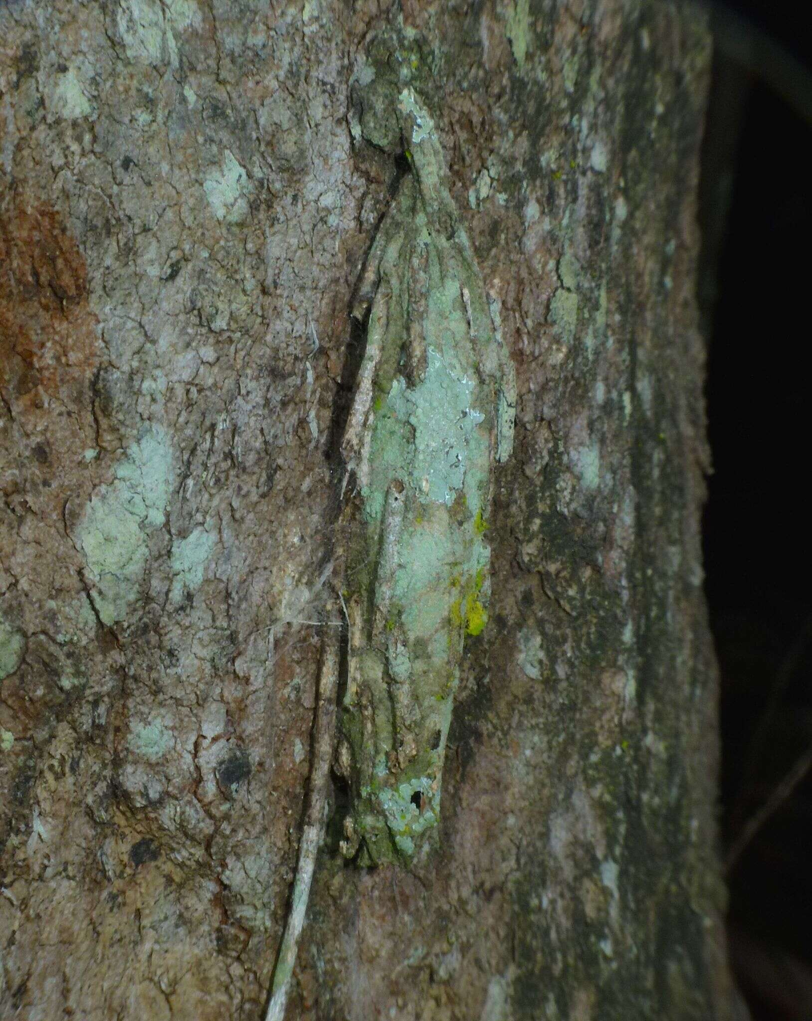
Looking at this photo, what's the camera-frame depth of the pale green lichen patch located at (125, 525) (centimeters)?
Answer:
It's about 11.2 centimeters away.
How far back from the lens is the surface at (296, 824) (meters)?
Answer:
0.121 meters.
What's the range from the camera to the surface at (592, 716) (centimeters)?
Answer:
The depth is 13.4 centimeters.
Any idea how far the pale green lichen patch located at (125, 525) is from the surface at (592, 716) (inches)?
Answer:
Straight line: 2.1 inches.
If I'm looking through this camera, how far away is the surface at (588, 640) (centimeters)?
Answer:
Looks like 13.3 centimeters.
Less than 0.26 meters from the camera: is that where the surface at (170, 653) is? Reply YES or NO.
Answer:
YES
